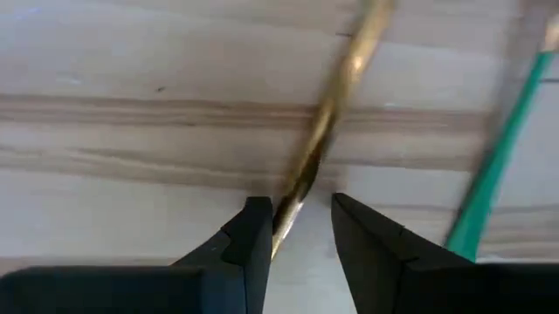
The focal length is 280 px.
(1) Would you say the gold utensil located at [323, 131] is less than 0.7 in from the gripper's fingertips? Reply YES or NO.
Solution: NO
